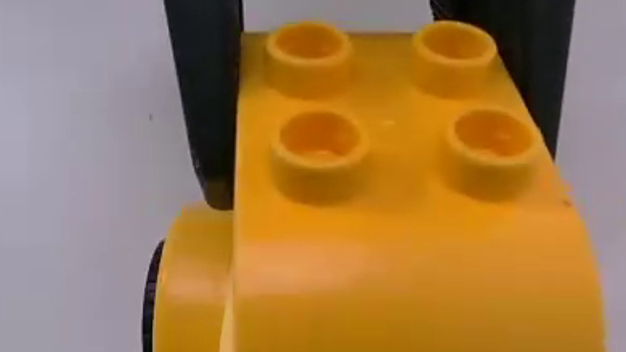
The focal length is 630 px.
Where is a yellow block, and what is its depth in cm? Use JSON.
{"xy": [419, 306], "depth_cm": 5.4}
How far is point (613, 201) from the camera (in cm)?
14.9
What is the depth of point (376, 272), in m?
0.055
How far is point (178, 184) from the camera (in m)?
0.148
